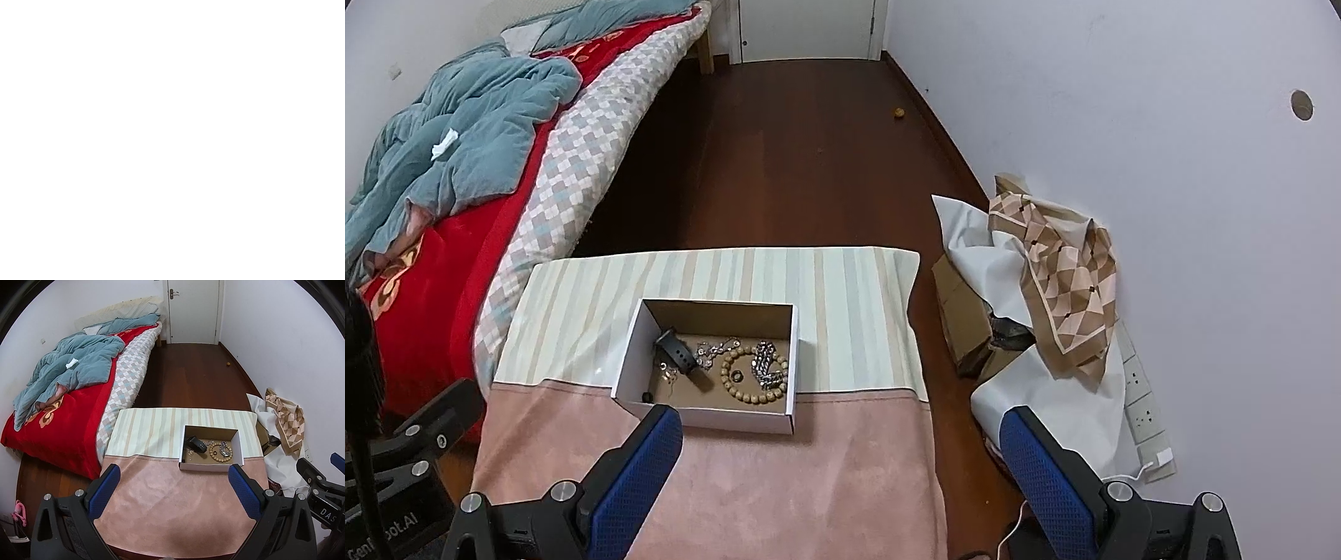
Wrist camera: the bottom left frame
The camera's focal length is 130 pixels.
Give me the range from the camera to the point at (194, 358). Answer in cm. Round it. I'd say 165 cm.
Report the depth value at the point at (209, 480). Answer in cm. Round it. Its depth is about 37 cm.
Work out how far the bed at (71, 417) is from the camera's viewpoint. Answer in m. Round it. Maybe 0.45 m.
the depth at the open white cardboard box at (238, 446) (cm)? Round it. Close to 37 cm.
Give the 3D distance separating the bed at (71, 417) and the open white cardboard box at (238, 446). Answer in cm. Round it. Somewhere around 66 cm.
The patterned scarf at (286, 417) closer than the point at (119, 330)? yes
